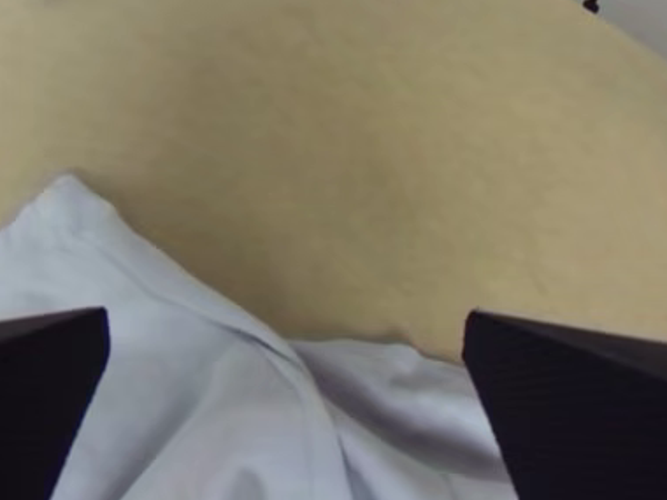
- Report the depth value at the surface at (x=432, y=304).
- ~24.6 centimeters.
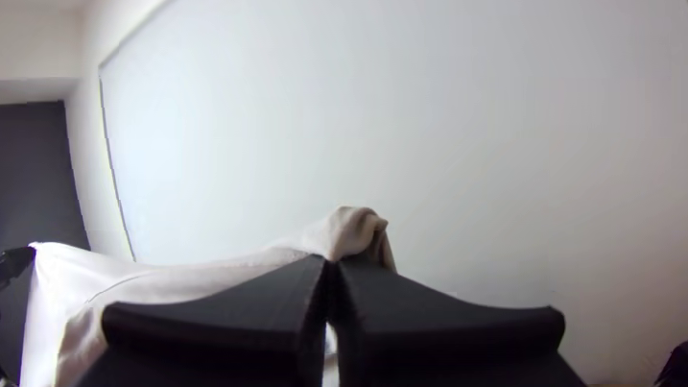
- Report the depth value at the surface at (x=589, y=136).
- ~47.5 centimeters.
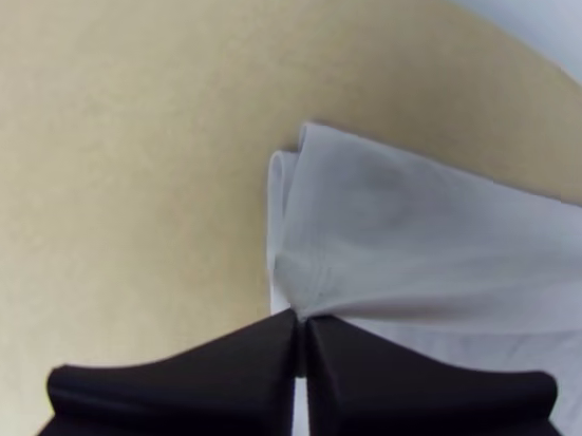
- Report the depth value at the surface at (x=171, y=32).
- ~18.7 centimeters.
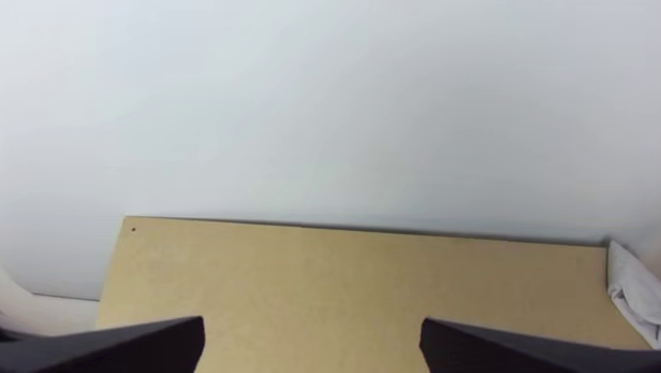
- Report the depth value at the surface at (x=488, y=244).
- ~66.1 centimeters.
